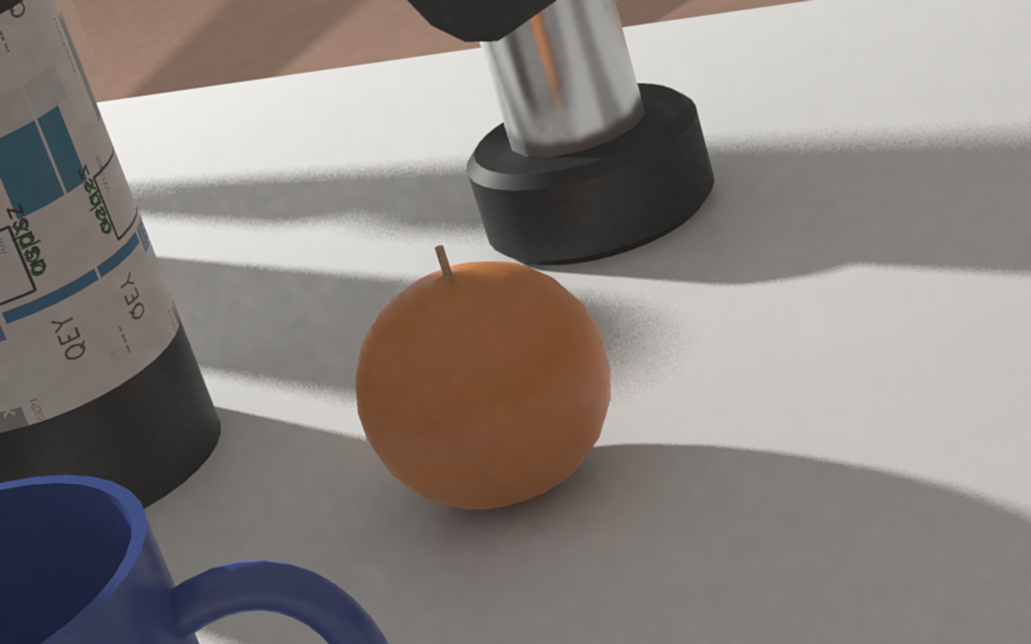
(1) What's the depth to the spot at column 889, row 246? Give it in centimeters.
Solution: 63.4 centimeters
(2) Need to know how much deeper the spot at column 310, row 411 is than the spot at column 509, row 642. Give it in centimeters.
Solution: 14.9 centimeters
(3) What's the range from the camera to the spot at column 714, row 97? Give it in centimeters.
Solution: 80.0 centimeters
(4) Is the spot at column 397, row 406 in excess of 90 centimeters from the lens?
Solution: No
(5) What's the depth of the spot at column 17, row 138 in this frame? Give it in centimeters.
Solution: 56.9 centimeters
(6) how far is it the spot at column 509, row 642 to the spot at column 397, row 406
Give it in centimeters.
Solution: 7.1 centimeters
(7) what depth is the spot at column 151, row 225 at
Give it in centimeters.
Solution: 84.9 centimeters
